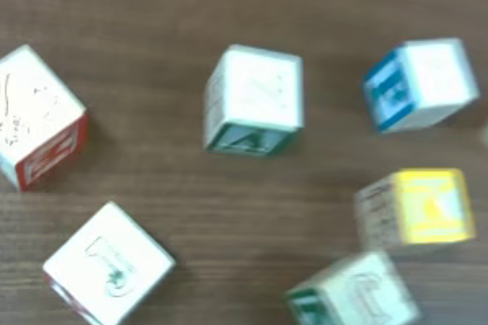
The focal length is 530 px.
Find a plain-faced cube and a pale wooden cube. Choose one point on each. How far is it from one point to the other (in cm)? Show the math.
Plain-faced cube: pixel (252, 97), depth ≈ 19.9 cm
Pale wooden cube: pixel (353, 307), depth ≈ 19.0 cm
Difference in the image plane ≈ 8.5 cm
Depth difference = 19.9 - 19.0 = 0.9 cm
Distance = √(difference in the image plane² + depth difference²) = √(8.5² + 0.9²) = 8.5 cm
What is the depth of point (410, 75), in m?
0.23
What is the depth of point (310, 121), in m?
0.24
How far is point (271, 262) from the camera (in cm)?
21.8
